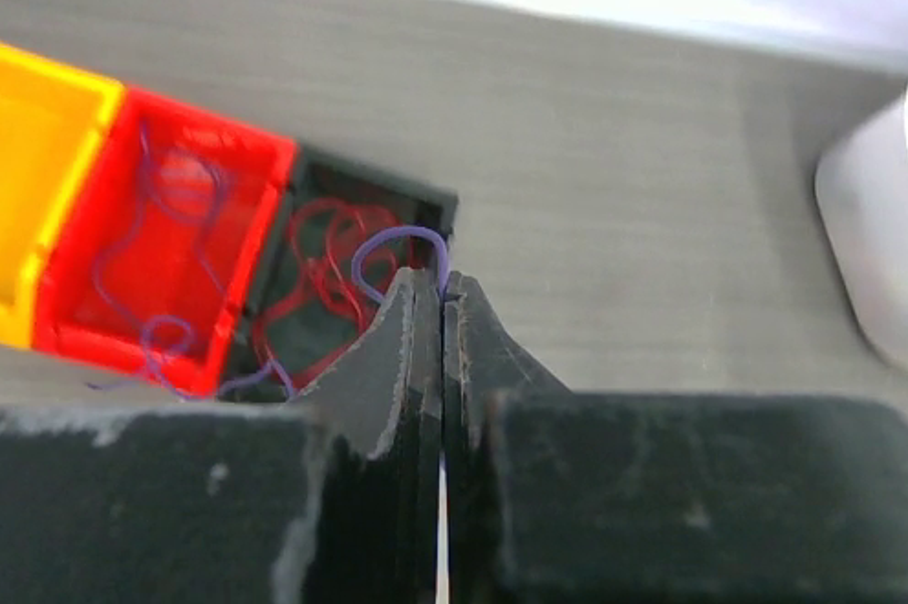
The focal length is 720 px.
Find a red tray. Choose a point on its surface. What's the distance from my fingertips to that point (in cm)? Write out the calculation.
Where the fingertips would meet: at (439, 289), depth ≈ 14.9 cm
Red tray: at (138, 257), depth ≈ 52.3 cm
Forward = object depth - fingertip depth = 52.3 - 14.9 = 37.4 cm
Right of the fingertips ≈ -22.9 cm
Down from the fingertips ≈ 2.2 cm
Total distance = √(forward² + right² + down²) = √(37.4² + (-22.9)² + 2.2²) = 43.9 cm
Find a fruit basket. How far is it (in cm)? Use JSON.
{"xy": [899, 211], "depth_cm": 57.6}
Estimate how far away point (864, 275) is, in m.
0.631
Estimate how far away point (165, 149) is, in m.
0.538
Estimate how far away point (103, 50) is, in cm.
56.8
